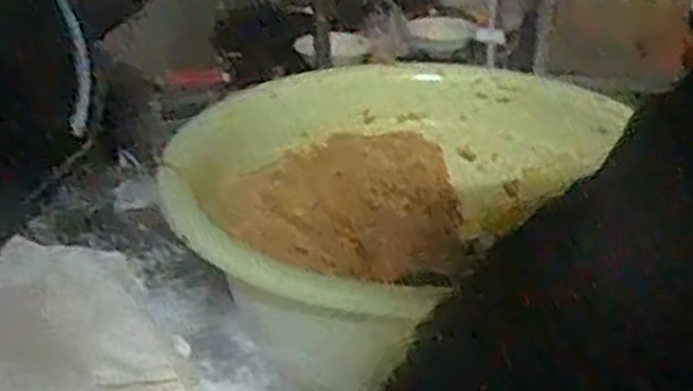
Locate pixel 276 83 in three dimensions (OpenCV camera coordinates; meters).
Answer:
(-0.067, -0.108, 0.877)

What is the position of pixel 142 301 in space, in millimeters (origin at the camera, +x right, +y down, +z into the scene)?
(-187, 97, 843)

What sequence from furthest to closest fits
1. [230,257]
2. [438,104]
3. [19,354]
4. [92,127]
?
[438,104], [92,127], [19,354], [230,257]

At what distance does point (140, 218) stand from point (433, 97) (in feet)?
1.13

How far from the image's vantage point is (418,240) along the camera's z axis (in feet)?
2.88

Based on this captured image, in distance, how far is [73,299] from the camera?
2.684 feet

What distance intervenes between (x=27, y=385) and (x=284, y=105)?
347mm

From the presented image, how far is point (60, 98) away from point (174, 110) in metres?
0.10

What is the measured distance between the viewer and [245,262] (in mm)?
629

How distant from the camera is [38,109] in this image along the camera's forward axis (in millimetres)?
810

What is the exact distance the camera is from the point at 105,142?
0.88 meters

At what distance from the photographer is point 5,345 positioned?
784 millimetres

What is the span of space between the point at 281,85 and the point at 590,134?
0.31m

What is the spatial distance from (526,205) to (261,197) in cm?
30.3

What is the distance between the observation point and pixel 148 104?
82.9 centimetres

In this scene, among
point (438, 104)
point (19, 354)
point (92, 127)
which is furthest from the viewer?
point (438, 104)

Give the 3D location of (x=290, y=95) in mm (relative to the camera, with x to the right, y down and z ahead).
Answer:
(-55, -99, 894)

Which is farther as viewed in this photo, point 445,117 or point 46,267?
point 445,117

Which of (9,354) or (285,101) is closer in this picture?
(9,354)

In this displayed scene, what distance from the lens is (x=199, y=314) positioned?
852 mm

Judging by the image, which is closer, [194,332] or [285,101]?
[194,332]

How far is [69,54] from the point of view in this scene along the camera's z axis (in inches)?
29.63

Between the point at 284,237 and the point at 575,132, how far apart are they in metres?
0.32
